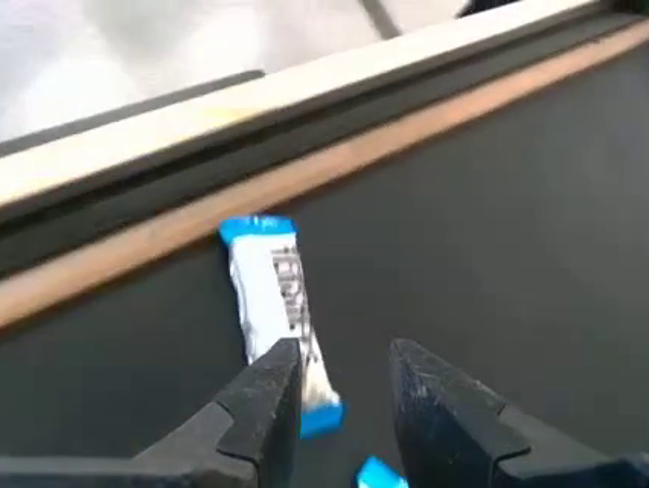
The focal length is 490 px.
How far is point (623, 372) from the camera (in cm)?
26.7
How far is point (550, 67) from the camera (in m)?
0.31
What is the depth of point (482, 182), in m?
0.27
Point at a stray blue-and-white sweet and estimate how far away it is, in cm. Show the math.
Pixel: (259, 235)
Opposite edges: (244, 334), (310, 316)
Size in the image = √((310 − 244)² + (334 − 316)²) = 68 px
Physical size ≈ 2.8 cm
Depth = focal length × physical size ÷ size in the image = 490 × 2.8 ÷ 68 = 20.2 cm
